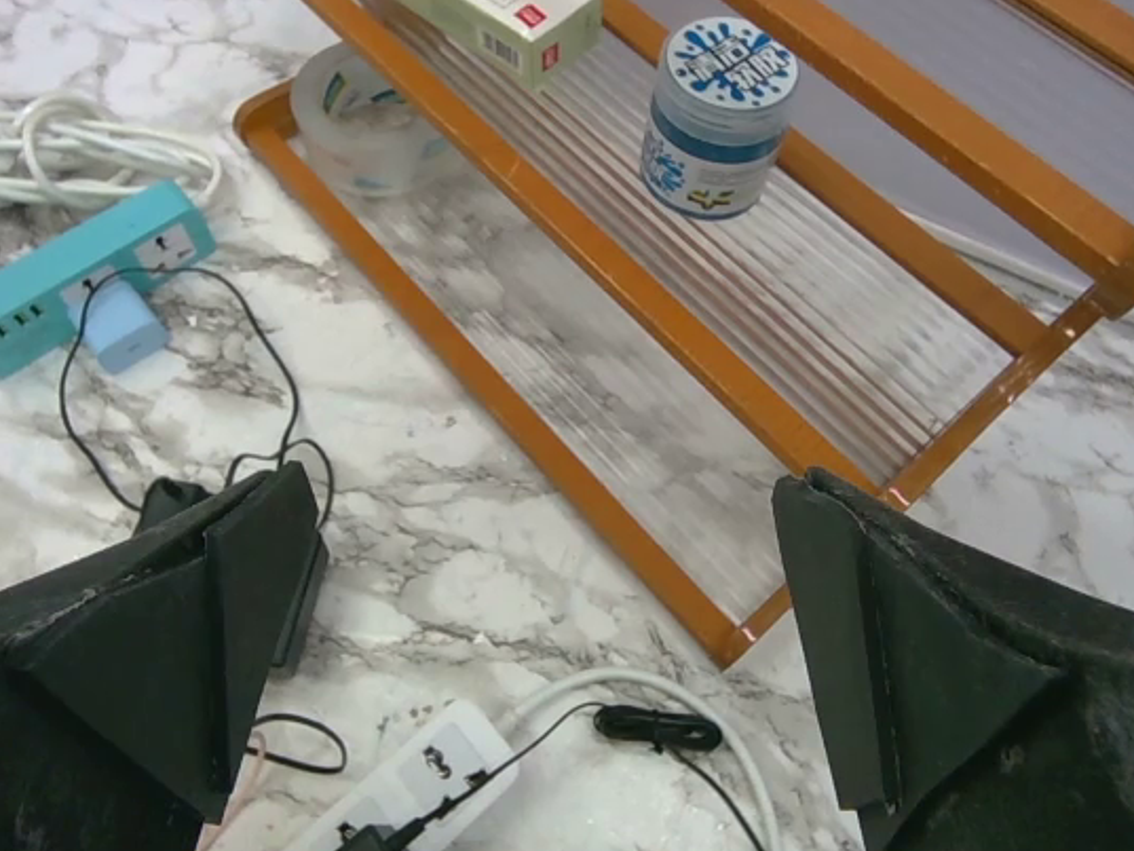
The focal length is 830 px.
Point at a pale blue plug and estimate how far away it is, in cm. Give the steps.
Position in the image: (127, 332)
Opposite edges: (94, 295), (142, 357)
Apparent size = √((142 - 94)² + (357 - 295)²) = 78 px
Actual size ≈ 4.7 cm
Distance from the camera = focal length · actual size / apparent size = 830 · 4.7 / 78 = 50.0 cm
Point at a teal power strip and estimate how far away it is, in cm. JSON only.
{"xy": [5, 322], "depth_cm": 47.9}
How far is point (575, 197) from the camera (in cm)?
41.4
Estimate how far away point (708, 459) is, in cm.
51.5
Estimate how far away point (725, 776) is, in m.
0.43
